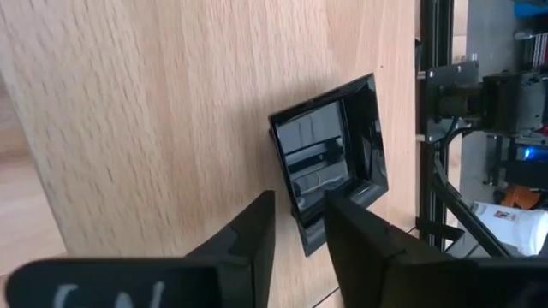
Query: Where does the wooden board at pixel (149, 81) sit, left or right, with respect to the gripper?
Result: left
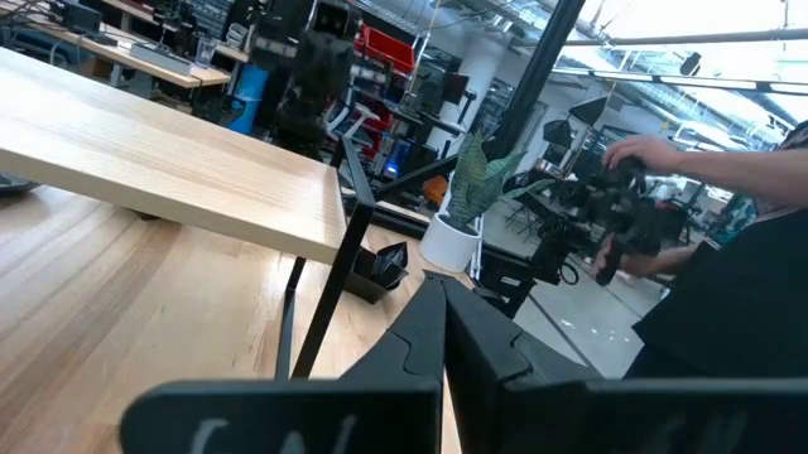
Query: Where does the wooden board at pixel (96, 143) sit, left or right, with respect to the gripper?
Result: left
